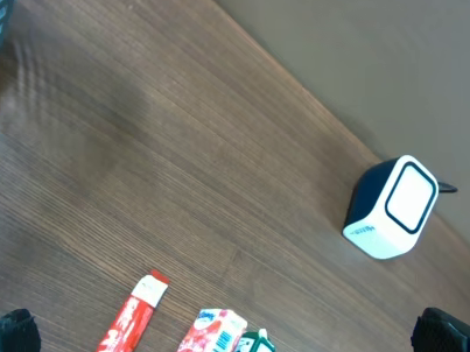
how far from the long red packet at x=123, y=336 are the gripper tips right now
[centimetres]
about 26.9 centimetres
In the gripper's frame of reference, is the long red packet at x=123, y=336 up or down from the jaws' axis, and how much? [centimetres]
down by 18.5 centimetres
